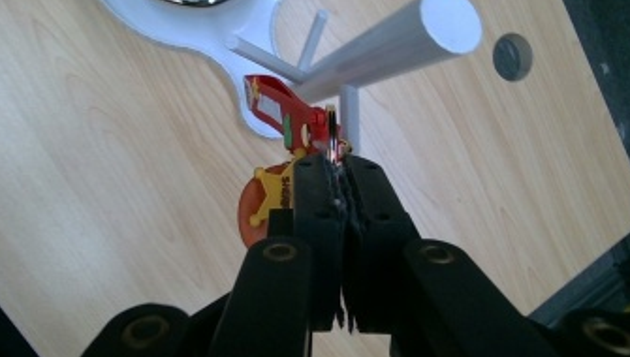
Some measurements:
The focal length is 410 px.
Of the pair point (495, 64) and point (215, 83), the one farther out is point (495, 64).
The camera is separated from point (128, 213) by 33.1cm.
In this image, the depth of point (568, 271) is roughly 46.3cm.
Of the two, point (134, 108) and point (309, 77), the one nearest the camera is point (309, 77).
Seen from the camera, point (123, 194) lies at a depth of 32.9cm.
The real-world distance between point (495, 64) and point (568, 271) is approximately 24.5cm.
